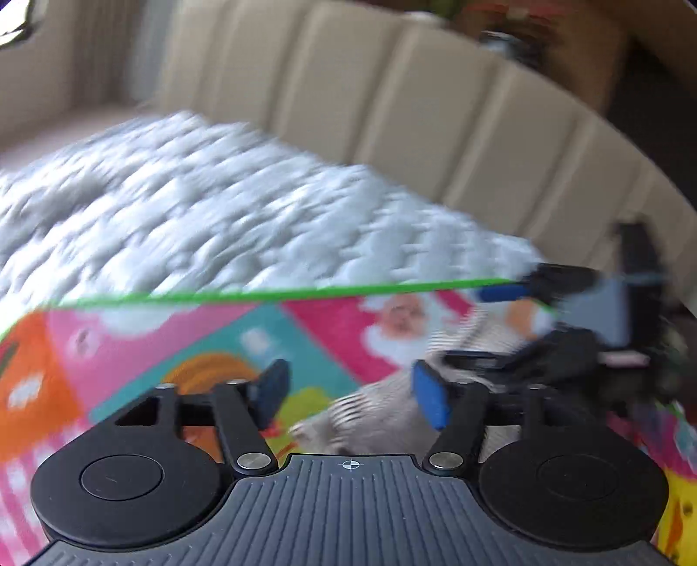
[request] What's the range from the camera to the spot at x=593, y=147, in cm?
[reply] around 46.4 centimeters
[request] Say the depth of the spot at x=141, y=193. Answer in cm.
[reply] around 36.6 centimeters
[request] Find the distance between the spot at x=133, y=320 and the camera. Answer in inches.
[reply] around 8.9 inches
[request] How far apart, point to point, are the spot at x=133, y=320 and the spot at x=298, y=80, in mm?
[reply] around 548 millimeters
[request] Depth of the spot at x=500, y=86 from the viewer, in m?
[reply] around 0.467 meters
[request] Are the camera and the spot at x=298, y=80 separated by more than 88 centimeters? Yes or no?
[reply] no
